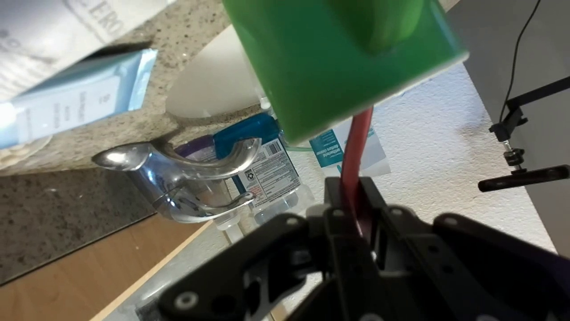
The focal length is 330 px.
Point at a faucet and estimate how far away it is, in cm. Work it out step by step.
Position in the image: (161, 172)
Edges: (176, 153), (178, 221)
Span in pixels = sqrt((178 - 176)**2 + (221 - 153)**2) = 68 px
Actual span ~ 8.3 cm
Depth = focal length * actual span / span in pixels = 330 * 8.3 / 68 = 40.3 cm
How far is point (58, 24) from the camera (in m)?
0.11
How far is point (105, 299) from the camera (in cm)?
29.9
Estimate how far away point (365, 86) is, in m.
0.10
